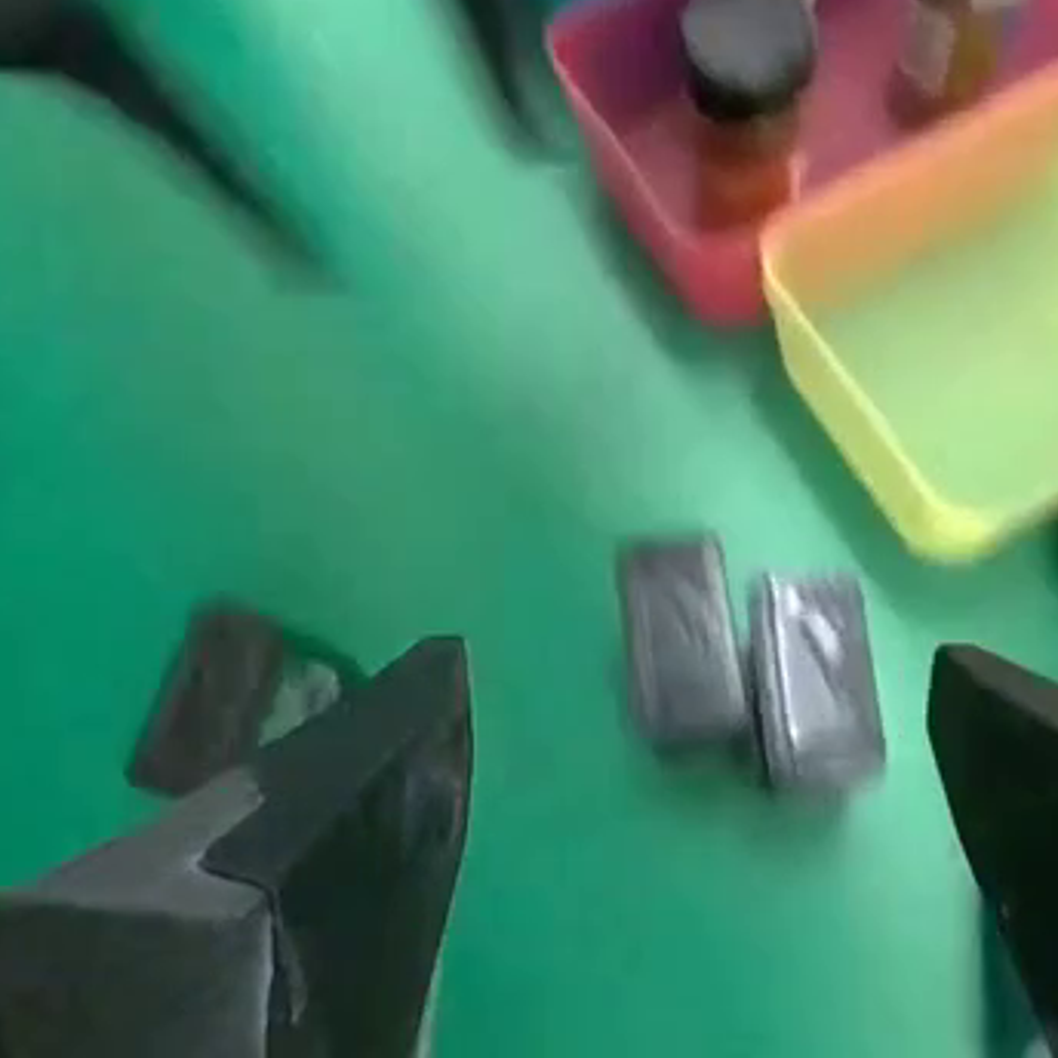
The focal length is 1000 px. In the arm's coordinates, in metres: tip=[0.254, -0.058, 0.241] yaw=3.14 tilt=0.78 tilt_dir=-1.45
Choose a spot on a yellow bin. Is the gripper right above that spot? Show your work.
Yellow bin: at (1056, 284)
Spot straight below the gripper: (739, 860)
Offset right in the image ≈ 0.135 m
Offset up in the image ≈ 0.212 m
Image right, in the arm's axes = (cos(yaw), sin(yaw)) = (cos(3.14), sin(3.14)) = (-1.000, 0.002)
Image up, in the arm's axes = (-sin(yaw), cos(yaw)) = (-0.002, -1.000)
Move = offset right × image right + offset up × image up = 0.135 × (-1.000, 0.002) + 0.212 × (-0.002, -1.000) = (-0.135, -0.212) m
Goal = tip + move = (0.254, -0.058) + (-0.135, -0.212) = (0.119, -0.270) m
Distance to move = √((-0.135)² + (-0.212)²) = 0.251 m
Lined up (within 0.02 m)? 0.251 ≥ 0.02, so no
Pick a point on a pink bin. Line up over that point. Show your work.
Pink bin: at (613, 38)
Spot straight below the gripper: (739, 860)
Offset right in the image ≈ -0.034 m
Offset up in the image ≈ 0.309 m
Image right, in the arm's axes = (cos(yaw), sin(yaw)) = (cos(3.14), sin(3.14)) = (-1.000, 0.002)
Image up, in the arm's axes = (-sin(yaw), cos(yaw)) = (-0.002, -1.000)
Move = offset right × image right + offset up × image up = -0.034 × (-1.000, 0.002) + 0.309 × (-0.002, -1.000) = (0.033, -0.309) m
Goal = tip + move = (0.254, -0.058) + (0.033, -0.309) = (0.287, -0.367) m
Distance to move = √(0.033² + (-0.309)²) = 0.311 m
Lined up before moving (within 0.02 m)? 0.311 ≥ 0.02, so no
